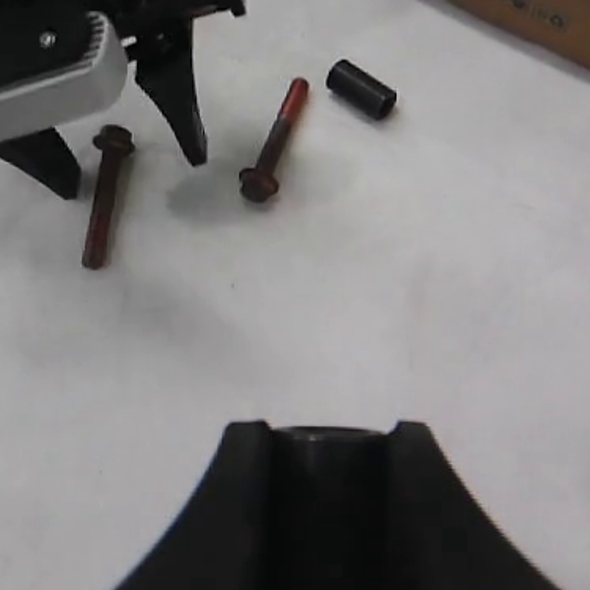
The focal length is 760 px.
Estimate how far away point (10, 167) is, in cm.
37.6
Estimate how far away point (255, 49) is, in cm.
39.2
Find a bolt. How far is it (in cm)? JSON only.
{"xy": [115, 142], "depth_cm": 36.8}
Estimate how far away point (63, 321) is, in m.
0.34
